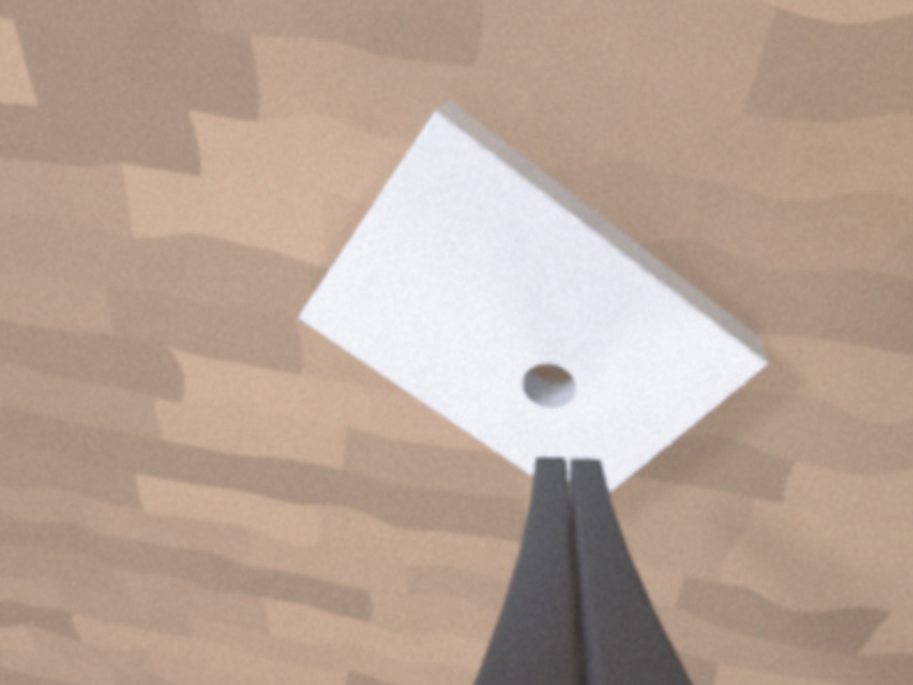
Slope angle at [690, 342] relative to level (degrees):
0
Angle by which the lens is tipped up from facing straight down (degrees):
36
